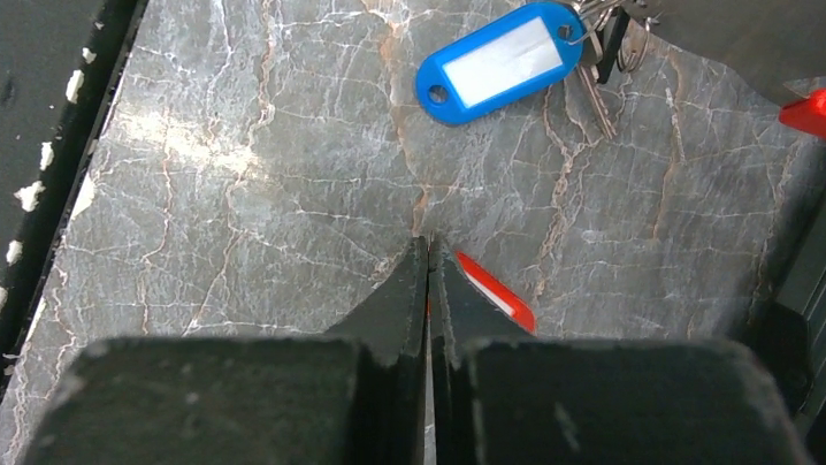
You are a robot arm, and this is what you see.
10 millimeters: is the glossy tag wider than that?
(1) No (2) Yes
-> 2
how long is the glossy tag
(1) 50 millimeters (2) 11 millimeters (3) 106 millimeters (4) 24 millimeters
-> 1
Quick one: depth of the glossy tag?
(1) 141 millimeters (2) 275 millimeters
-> 1
